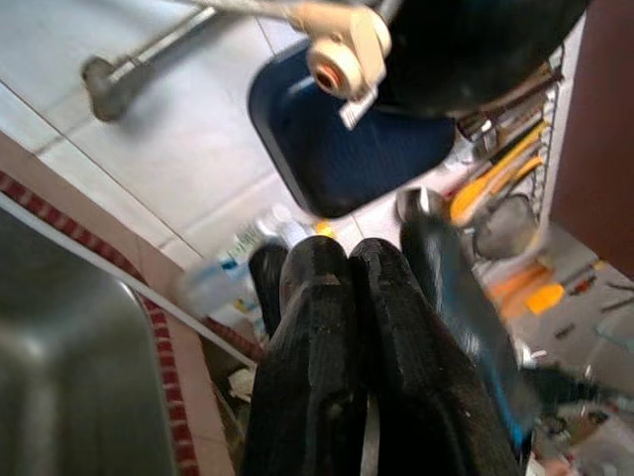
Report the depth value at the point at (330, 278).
7.6 cm
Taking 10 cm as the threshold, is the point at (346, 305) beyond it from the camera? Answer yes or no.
No
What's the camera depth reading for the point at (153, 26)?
36.9 cm
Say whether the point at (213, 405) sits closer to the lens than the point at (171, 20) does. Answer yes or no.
No
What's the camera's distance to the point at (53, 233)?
37.8 cm
